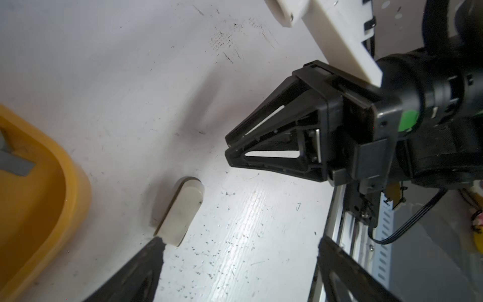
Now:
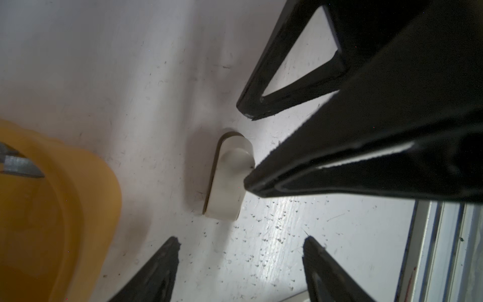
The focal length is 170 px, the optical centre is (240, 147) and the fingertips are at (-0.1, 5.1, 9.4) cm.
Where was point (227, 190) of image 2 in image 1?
[180, 216]
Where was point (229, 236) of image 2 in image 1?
[168, 264]
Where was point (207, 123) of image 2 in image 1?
[177, 167]
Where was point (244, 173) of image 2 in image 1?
[194, 205]
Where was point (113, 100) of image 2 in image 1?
[111, 132]
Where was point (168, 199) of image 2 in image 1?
[127, 219]
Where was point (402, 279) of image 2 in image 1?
out of view
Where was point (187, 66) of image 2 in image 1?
[174, 125]
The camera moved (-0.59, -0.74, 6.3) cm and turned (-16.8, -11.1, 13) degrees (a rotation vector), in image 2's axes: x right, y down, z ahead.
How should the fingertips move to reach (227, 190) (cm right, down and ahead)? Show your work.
Same point in image 1: (180, 216)
Lens distortion: small, but non-square pixels can throw off triangulation
Depth by eye ≈ 10.7 cm
Right of the camera ≈ -0.8 cm
Down from the camera ≈ 2.5 cm
Offset = (right, down, depth) - fingertips = (-0.8, 2.5, 10.7) - (-0.1, 5.1, 9.4) = (-0.7, -2.6, 1.3) cm
Is that point where the fingertips would close? no
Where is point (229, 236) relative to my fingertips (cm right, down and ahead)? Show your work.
Same point in image 1: (168, 264)
Lens distortion: small
Corrected for the turn = (168, 264) rotated by (16.8, 11.1, -13) degrees = (229, 205)
Parallax in y = 205 - 236 = -31 px
Pixels from centre = 205 - 147 = 58 px
Depth = (focal length × move down - pixels from centre × move ahead) / parallax = (170 × (-0.74) - 58 × 6.3) / (-31) = (-125.8 - 365.4) / (-31) = -491.2 / (-31) = 15.8 cm
Right of the camera ≈ -1.1 cm
Down from the camera ≈ 7.8 cm
Offset = (right, down, depth) - fingertips = (-1.1, 7.8, 15.8) - (-0.1, 5.1, 9.4) = (-1.0, 2.7, 6.4) cm
Is that point where the fingertips would close? no
